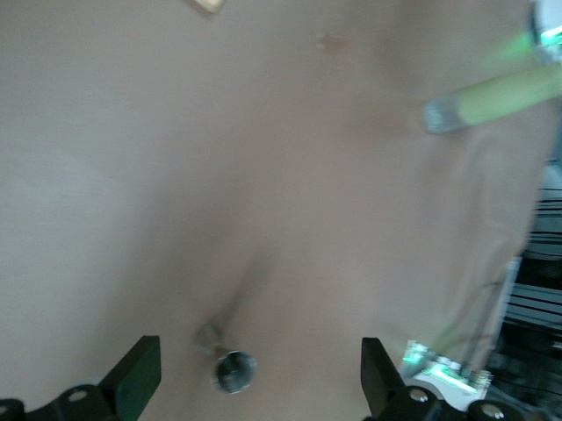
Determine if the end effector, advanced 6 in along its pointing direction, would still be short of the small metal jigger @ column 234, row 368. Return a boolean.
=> True
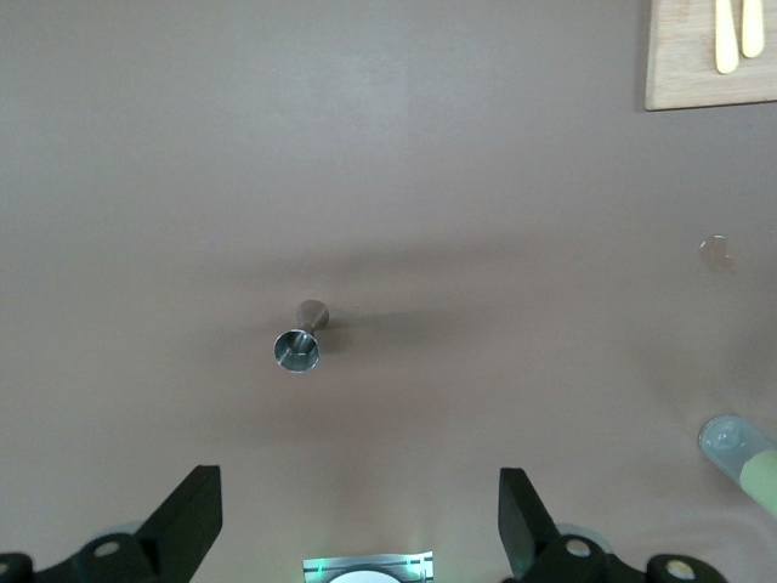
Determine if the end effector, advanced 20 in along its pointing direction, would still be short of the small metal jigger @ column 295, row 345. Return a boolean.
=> False
